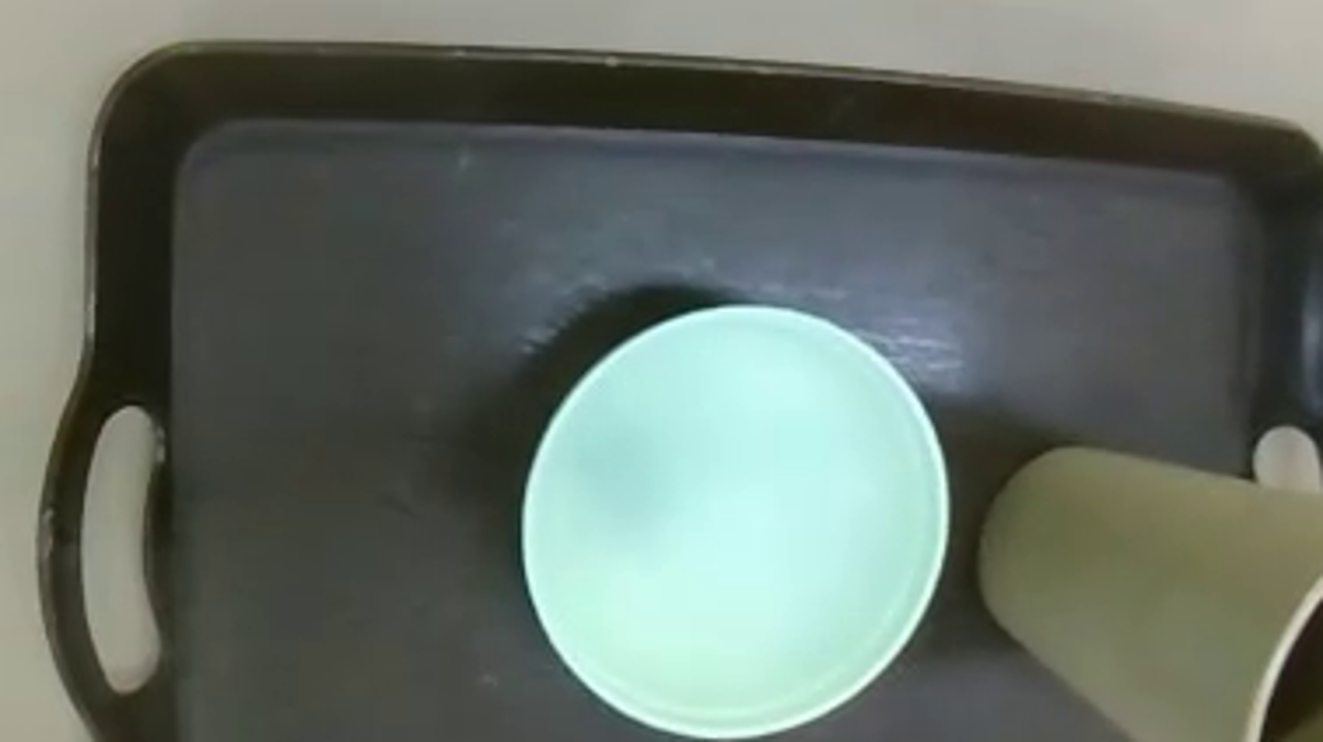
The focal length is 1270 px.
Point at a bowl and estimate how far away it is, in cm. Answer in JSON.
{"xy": [740, 516], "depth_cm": 36.2}
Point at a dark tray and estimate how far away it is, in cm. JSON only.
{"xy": [365, 253], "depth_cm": 35.7}
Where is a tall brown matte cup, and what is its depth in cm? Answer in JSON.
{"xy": [1251, 603], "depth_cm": 24.3}
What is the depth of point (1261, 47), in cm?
39.7
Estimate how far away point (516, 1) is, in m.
0.352
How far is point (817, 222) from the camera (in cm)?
37.6
